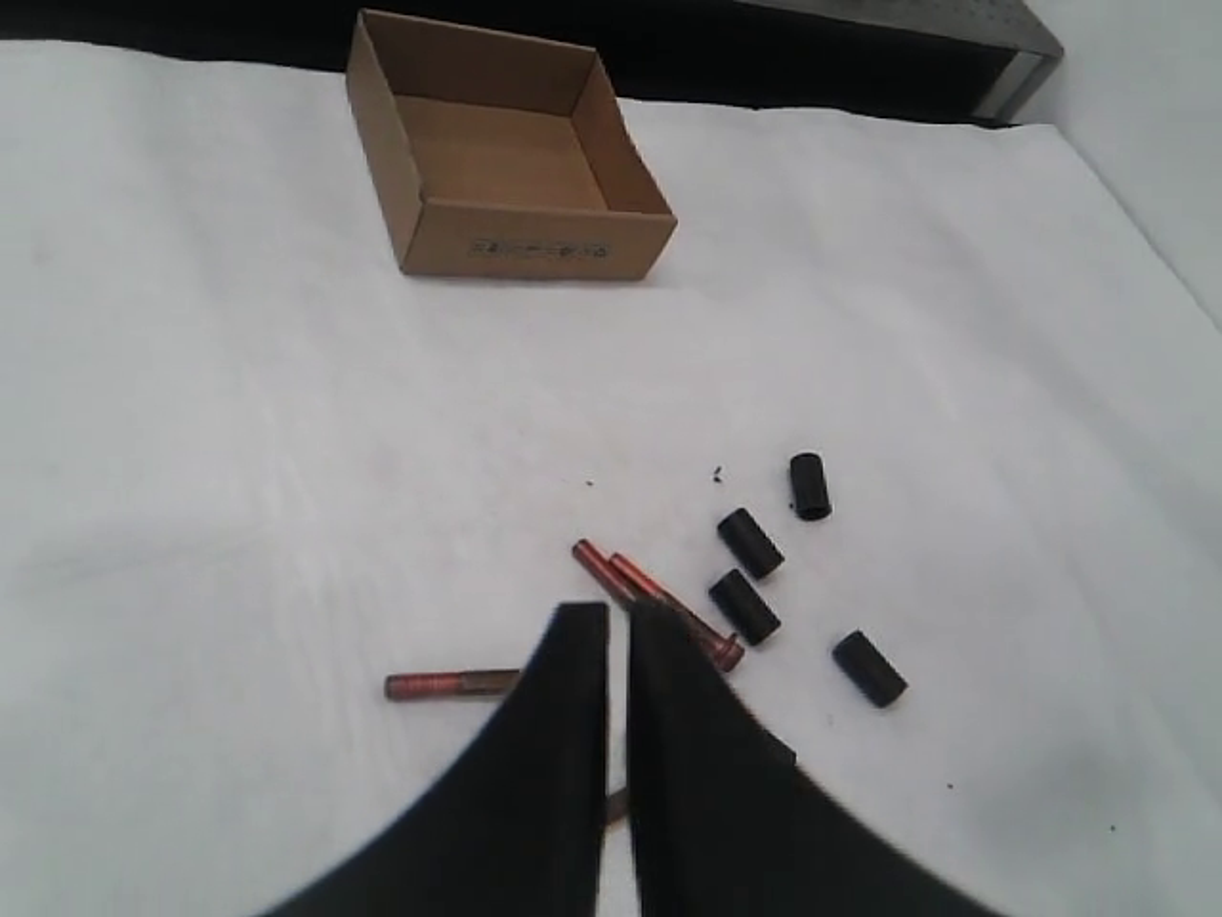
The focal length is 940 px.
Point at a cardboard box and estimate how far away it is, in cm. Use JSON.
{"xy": [506, 161], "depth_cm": 56.1}
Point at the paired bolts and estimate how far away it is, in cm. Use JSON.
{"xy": [631, 570], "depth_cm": 42.4}
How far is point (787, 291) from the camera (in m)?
0.600
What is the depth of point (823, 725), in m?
0.428
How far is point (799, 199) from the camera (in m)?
0.667
